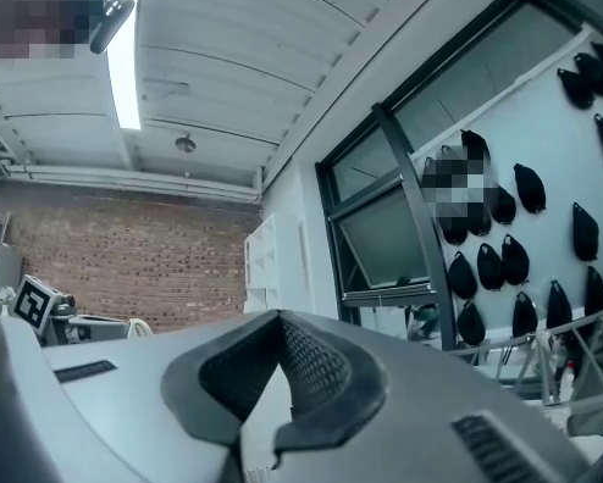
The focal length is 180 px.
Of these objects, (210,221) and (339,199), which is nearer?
(339,199)

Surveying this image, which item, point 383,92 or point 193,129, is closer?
point 383,92

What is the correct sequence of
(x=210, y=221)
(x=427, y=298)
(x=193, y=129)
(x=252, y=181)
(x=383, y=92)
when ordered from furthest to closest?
(x=252, y=181), (x=210, y=221), (x=193, y=129), (x=383, y=92), (x=427, y=298)

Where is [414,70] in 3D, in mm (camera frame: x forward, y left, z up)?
(974, -925, 1287)

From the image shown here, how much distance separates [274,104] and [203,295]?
2.344m

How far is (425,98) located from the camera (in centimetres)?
109.3

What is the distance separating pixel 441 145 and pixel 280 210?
1.784 meters

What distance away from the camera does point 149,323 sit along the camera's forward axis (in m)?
1.681

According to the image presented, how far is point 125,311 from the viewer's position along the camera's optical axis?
5.089ft

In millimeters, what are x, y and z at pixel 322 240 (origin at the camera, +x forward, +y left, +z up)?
(1818, -210, 5)

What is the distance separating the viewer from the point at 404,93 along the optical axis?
1.151 meters

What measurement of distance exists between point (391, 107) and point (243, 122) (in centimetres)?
146.3

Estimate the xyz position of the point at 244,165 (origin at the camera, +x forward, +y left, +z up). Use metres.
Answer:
(2.366, 0.789, 1.066)

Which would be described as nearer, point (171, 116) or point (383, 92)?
point (383, 92)

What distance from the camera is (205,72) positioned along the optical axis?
1029 mm

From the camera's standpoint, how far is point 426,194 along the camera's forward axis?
112.3cm

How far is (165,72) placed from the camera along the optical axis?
0.900 m

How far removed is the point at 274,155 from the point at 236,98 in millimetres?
933

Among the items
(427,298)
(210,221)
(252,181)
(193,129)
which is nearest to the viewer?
(427,298)

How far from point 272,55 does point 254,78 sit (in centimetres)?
26.4

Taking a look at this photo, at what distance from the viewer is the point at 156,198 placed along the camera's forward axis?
2015 millimetres

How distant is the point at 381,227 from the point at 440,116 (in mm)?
1011

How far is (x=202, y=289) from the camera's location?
6.941 ft
